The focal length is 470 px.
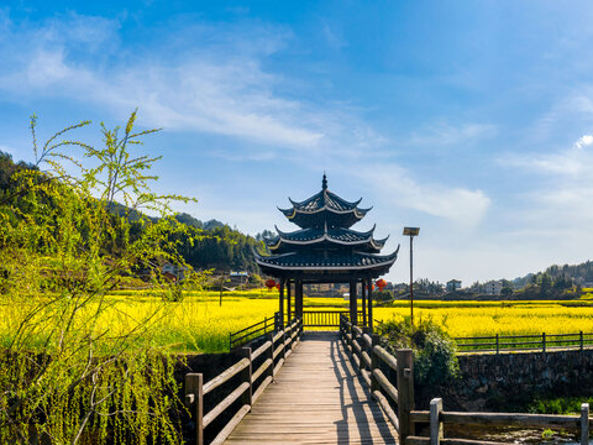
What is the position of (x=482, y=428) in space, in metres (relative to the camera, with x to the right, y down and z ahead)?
(6.15, 6.80, 15.24)

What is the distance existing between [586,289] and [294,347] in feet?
227

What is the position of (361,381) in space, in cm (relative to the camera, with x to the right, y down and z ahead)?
(139, 340, 999)

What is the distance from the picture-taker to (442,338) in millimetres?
15519

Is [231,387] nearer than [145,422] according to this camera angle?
No

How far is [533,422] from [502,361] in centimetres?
1431

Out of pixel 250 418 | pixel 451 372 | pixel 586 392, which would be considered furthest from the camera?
pixel 586 392

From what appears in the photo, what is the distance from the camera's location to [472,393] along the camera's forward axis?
674 inches

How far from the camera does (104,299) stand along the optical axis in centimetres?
388

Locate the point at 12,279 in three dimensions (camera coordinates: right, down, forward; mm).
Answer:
(-2244, 456, 3831)

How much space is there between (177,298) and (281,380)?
6.51 metres

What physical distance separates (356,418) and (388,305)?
3665 cm

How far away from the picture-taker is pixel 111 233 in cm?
395

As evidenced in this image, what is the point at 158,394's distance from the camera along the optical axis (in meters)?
4.47

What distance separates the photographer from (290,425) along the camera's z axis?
266 inches

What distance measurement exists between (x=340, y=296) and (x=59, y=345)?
6853 centimetres

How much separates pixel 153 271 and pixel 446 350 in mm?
13331

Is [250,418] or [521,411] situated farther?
[521,411]

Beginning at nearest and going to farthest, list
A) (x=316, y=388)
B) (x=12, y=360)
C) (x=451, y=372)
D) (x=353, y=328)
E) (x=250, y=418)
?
(x=12, y=360)
(x=250, y=418)
(x=316, y=388)
(x=353, y=328)
(x=451, y=372)

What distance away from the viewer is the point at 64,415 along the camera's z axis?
4417 millimetres

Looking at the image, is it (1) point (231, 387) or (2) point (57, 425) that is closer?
(2) point (57, 425)

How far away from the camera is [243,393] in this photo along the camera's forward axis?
24.9ft

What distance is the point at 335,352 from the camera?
14194 millimetres
